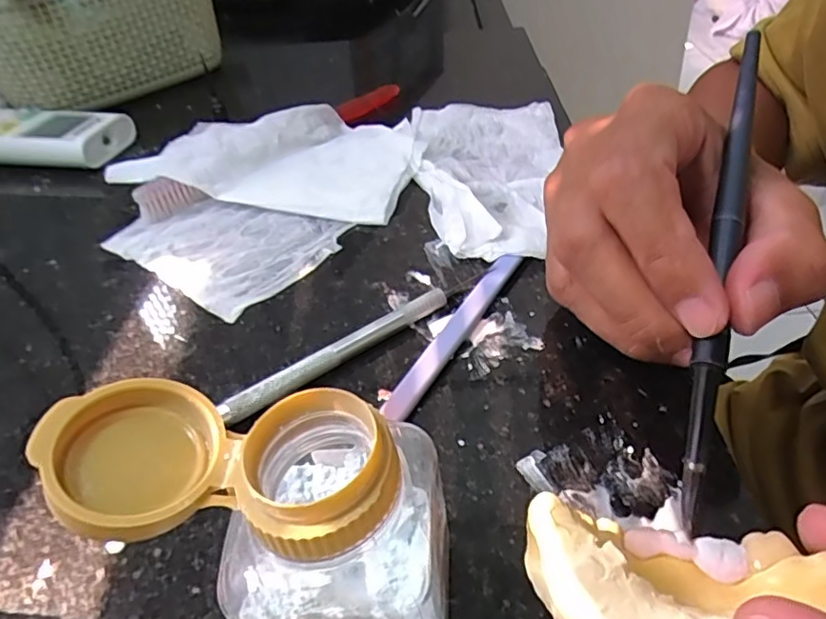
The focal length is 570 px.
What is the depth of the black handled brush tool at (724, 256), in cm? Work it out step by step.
Edge pixels: (753, 30), (685, 533)
Actual size parallel to the image plane ≈ 14.6 cm
Apparent size = √((753 − 685)² + (533 − 30)²) = 508 px
Distance = focal length × actual size / apparent size = 570 × 14.6 / 508 = 16.4 cm
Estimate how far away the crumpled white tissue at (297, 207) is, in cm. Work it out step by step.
Edge pixels: (100, 244), (552, 169)
Actual size parallel to the image plane ≈ 23.8 cm
Apparent size = √((552 − 100)² + (244 − 169)²) = 458 px
Distance = focal length × actual size / apparent size = 570 × 23.8 / 458 = 29.6 cm
